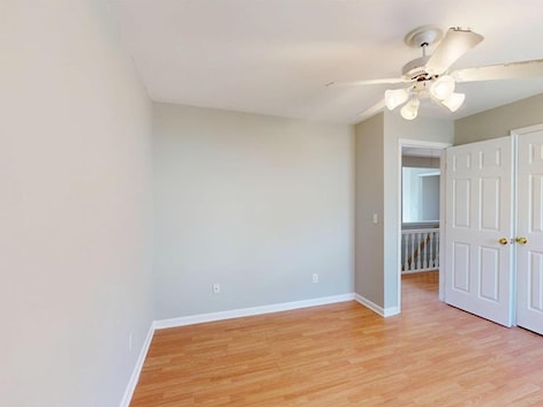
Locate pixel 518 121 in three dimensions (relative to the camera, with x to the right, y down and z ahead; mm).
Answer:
(2575, -853, 2700)

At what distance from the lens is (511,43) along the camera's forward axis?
170 cm

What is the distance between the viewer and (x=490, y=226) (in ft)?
9.56

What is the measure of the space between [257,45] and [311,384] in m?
2.42

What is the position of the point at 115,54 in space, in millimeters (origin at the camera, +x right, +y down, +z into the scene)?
(-901, -877, 1787)

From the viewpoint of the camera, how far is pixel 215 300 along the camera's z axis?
3.30m

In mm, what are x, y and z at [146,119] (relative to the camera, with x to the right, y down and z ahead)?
(-1159, -800, 2849)

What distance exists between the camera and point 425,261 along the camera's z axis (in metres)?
5.27

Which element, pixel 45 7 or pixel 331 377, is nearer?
pixel 45 7

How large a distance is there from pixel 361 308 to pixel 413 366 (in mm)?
1247

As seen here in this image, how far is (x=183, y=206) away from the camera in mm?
3206

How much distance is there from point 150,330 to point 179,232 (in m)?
0.99

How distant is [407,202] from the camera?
260 inches

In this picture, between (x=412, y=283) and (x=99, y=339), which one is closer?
(x=99, y=339)

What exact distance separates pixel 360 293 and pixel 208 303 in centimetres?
192

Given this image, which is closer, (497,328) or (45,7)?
(45,7)

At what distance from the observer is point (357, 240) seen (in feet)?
12.2

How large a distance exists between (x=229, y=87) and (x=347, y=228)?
2.28 meters

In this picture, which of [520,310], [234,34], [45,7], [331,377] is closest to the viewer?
[45,7]

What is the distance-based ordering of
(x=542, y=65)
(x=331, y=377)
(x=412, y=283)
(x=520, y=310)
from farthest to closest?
1. (x=412, y=283)
2. (x=520, y=310)
3. (x=331, y=377)
4. (x=542, y=65)

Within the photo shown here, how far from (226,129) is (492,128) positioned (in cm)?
302

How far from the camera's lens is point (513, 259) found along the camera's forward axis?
9.00 ft

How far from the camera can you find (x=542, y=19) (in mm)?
1467
